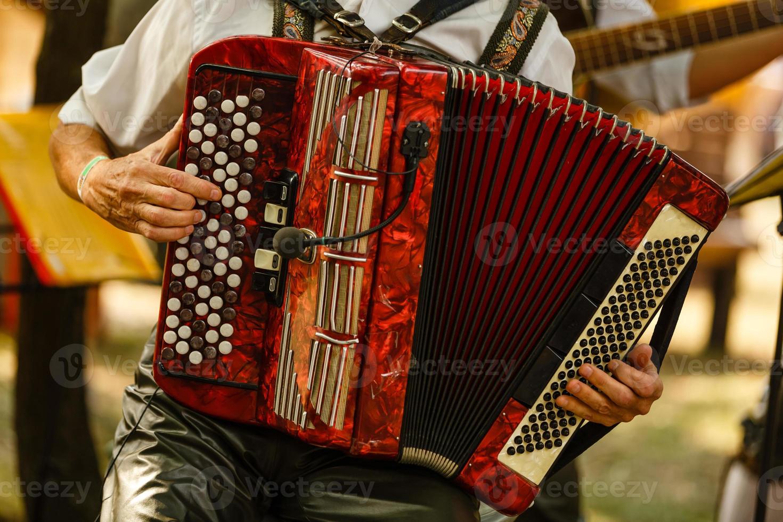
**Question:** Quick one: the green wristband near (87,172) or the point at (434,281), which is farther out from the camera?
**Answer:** green wristband near (87,172)

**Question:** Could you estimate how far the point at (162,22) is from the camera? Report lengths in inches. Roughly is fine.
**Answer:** 46

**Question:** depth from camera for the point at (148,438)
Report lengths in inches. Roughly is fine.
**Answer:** 43

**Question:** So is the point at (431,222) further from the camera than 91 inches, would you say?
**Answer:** No.

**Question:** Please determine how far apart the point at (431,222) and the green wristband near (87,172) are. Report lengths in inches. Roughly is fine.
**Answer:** 17

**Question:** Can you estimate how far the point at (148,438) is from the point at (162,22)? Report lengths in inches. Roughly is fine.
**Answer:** 18

